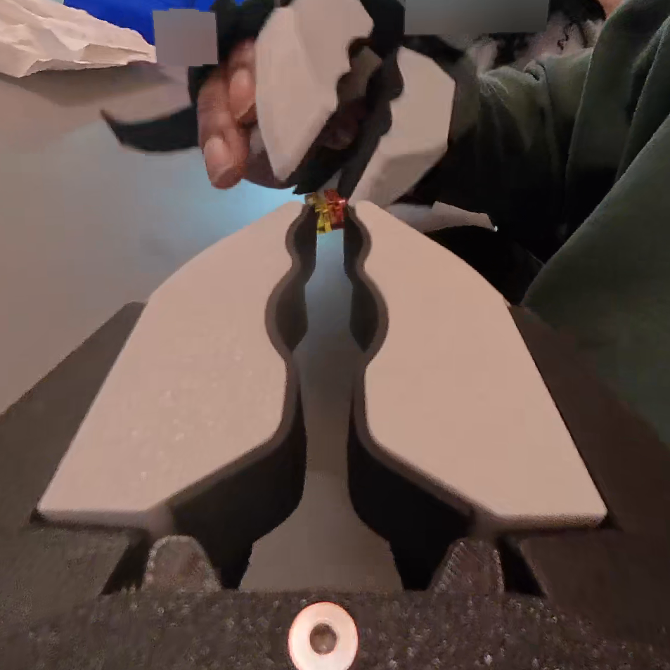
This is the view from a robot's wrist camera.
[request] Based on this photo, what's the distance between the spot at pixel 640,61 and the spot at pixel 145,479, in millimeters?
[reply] 415
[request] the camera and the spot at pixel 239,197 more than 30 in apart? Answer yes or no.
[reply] No
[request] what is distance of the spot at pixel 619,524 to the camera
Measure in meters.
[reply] 0.067
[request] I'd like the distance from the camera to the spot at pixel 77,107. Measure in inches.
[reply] 16.3
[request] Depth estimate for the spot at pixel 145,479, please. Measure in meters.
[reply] 0.070
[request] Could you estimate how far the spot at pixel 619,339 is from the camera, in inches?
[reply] 11.6
